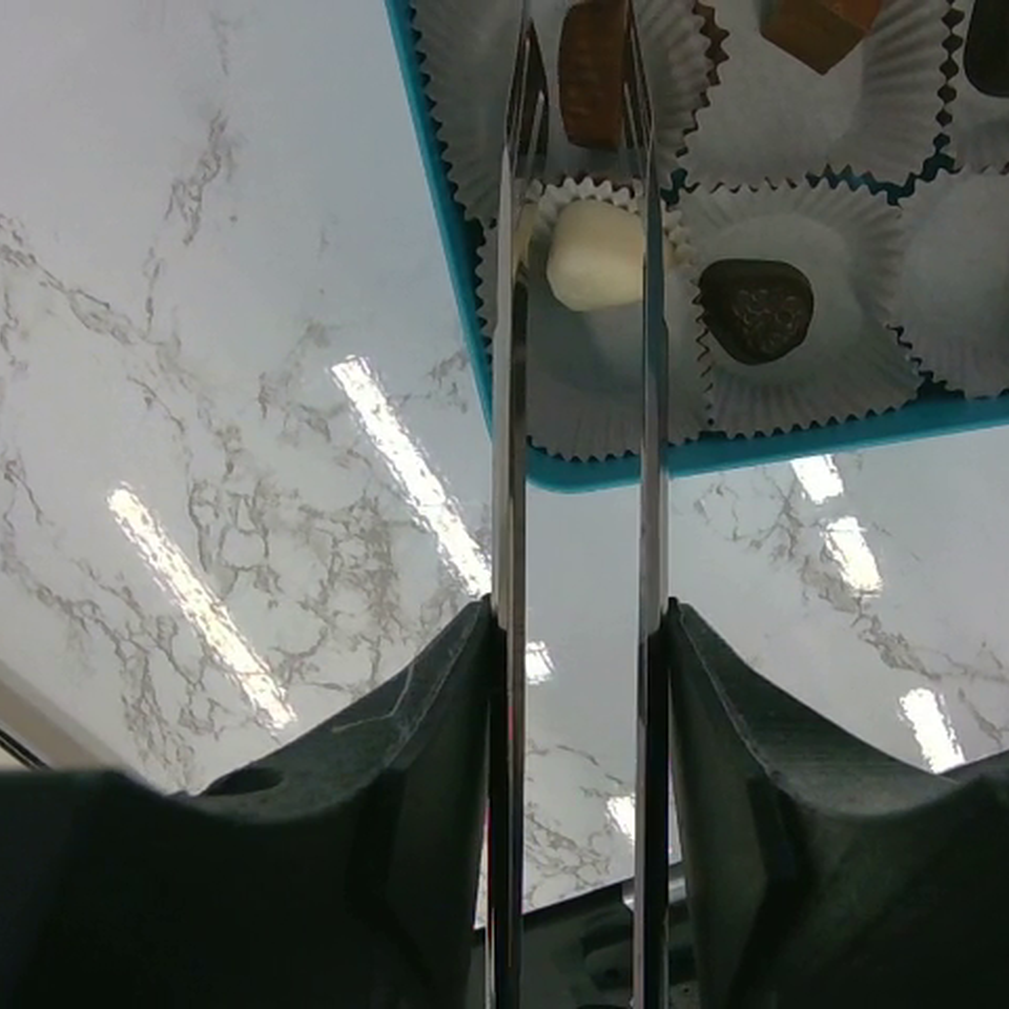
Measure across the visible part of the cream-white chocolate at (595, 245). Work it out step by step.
Actual size ≈ 2.8 cm
Edge pixels: (592, 310), (597, 203)
Size in pixels = √((597 - 592)² + (310 - 203)²) = 107 px
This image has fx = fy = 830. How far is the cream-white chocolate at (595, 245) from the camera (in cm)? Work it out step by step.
Distance = focal length · actual size / size in pixels = 830 · 2.8 / 107 = 21.7 cm
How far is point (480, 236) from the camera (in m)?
0.22
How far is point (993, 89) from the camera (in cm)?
21.8
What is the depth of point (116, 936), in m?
0.04
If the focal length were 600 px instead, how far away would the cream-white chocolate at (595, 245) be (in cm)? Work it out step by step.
Distance = focal length · actual size / size in pixels = 600 · 2.8 / 107 = 15.7 cm
